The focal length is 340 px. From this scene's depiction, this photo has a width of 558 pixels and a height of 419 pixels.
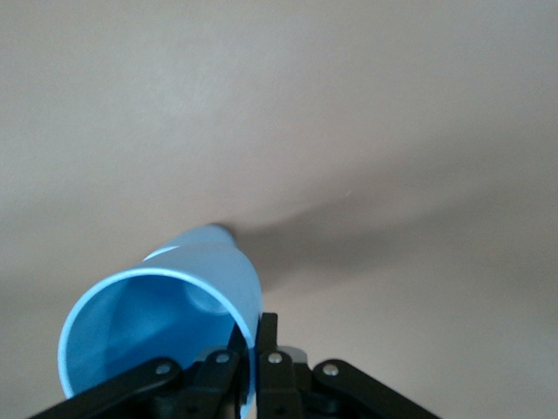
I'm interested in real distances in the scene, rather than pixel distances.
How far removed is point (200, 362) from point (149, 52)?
0.979ft

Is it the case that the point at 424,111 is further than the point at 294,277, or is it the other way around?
the point at 294,277

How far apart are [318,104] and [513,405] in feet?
1.403

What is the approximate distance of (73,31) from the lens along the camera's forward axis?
315 mm

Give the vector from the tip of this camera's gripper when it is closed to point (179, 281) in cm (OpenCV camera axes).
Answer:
(-5.7, -1.3, 5.9)

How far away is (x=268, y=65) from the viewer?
1.040 feet

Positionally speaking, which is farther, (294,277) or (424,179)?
(294,277)

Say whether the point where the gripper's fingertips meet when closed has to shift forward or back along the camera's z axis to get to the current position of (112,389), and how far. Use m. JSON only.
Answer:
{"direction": "back", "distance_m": 0.064}

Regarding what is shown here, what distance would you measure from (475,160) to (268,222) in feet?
0.712

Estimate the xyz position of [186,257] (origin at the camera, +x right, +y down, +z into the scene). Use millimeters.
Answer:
(-42, 21, 150)

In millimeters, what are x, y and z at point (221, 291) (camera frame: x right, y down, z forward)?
(-23, 31, 129)

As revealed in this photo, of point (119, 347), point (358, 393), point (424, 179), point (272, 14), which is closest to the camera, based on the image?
point (358, 393)

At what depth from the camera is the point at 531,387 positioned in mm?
401

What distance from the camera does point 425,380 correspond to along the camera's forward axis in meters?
0.402

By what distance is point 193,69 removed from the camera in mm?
320

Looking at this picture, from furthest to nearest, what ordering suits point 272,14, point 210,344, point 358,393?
point 272,14
point 210,344
point 358,393

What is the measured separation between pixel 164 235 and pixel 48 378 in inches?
9.91

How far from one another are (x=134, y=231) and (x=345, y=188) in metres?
0.230

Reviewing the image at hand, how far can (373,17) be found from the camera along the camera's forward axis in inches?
11.96

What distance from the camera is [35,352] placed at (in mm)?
409

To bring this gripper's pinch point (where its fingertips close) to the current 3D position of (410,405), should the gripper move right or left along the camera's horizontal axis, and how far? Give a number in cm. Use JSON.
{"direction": "right", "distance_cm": 4.7}

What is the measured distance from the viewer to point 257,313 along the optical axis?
0.504 ft

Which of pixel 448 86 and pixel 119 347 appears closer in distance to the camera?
pixel 119 347

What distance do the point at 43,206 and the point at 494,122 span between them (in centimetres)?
47.2

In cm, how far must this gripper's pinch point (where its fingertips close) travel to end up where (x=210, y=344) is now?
5.2

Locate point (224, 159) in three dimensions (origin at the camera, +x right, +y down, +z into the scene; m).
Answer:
(-0.057, -0.052, 0.341)

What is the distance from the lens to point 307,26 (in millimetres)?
308
